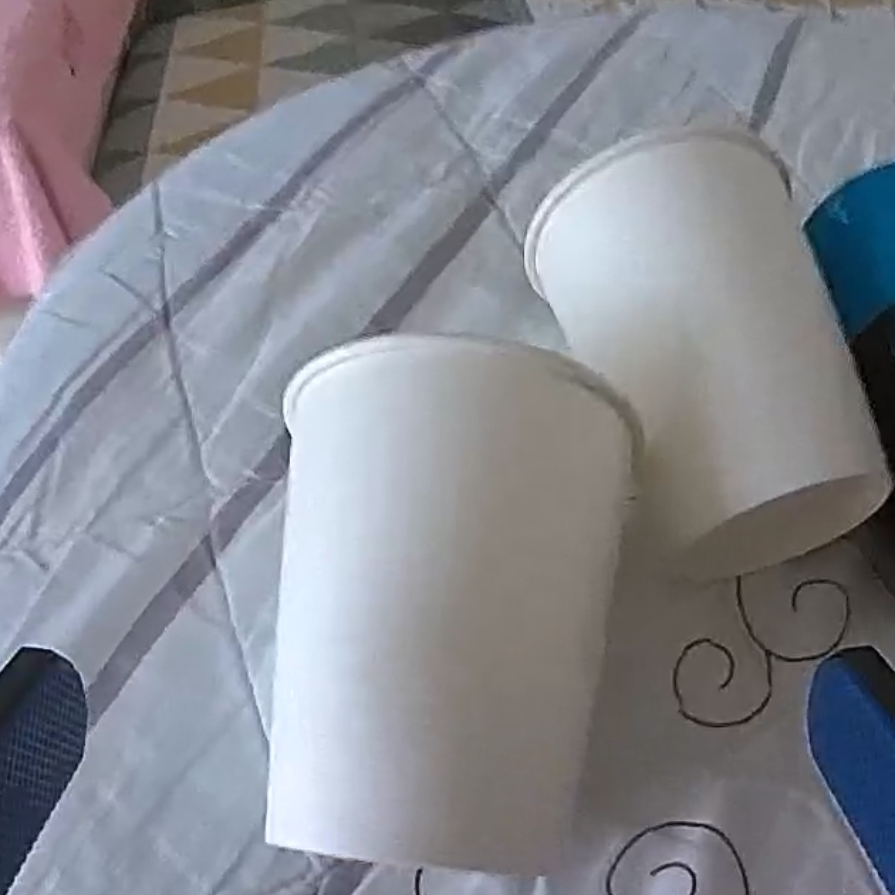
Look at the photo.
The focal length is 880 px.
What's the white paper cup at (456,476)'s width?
~5.8 centimetres
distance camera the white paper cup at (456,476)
~14.6 centimetres
